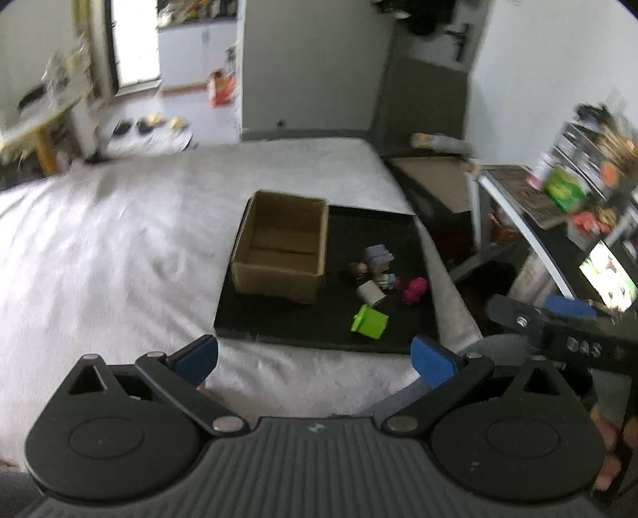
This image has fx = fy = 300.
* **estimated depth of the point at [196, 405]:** 7 centimetres.
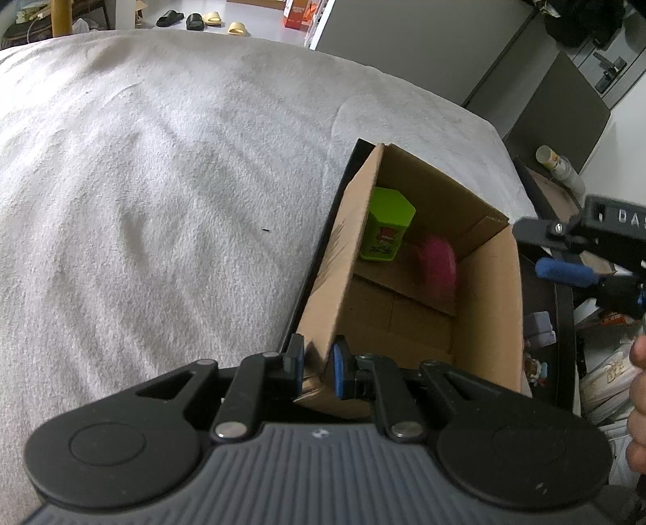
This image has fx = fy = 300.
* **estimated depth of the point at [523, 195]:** 48 centimetres.
